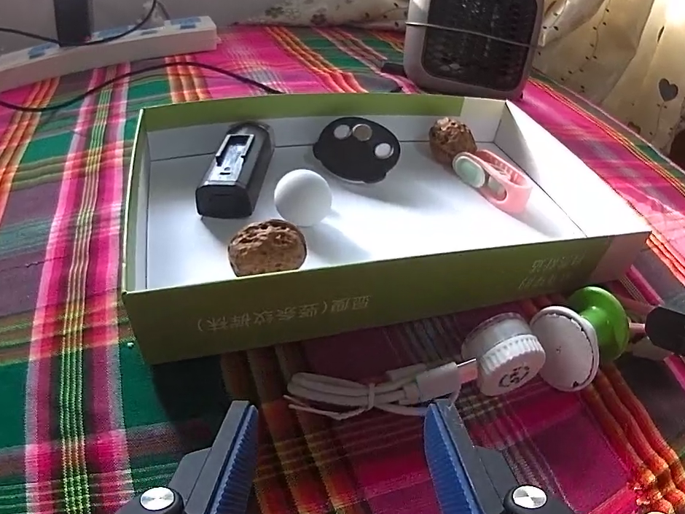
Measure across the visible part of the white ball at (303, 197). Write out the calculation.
Physical span: about 2.7 cm
Edges: (282, 176), (324, 219)
Apparent span = sqrt((324 - 282)^2 + (219 - 176)^2) = 60 px
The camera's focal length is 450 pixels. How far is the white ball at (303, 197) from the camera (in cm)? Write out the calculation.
Depth = focal length * physical span / apparent span = 450 * 2.7 / 60 = 20.2 cm
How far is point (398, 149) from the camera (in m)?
0.235
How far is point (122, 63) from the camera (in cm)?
37.0
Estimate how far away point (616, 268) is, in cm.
20.3
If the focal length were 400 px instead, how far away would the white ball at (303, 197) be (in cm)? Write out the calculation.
Depth = focal length * physical span / apparent span = 400 * 2.7 / 60 = 18.0 cm
